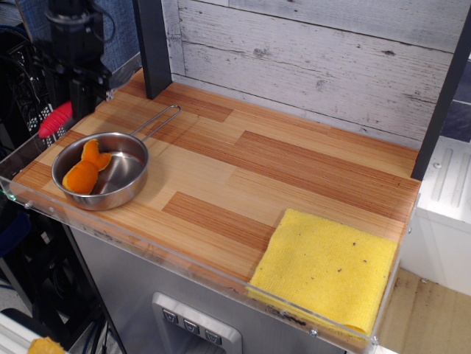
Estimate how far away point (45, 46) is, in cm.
46.9
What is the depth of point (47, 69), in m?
0.47
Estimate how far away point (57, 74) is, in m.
0.47
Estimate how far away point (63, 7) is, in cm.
41.8
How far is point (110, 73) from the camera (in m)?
0.45
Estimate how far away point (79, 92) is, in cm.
46.0
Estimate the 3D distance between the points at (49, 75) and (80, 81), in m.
0.04
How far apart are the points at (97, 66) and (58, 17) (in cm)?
5.7
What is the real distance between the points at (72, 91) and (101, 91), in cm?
3.3
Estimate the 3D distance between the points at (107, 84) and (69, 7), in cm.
7.8
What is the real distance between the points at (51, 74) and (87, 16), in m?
0.08
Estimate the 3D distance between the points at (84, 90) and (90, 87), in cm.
0.7
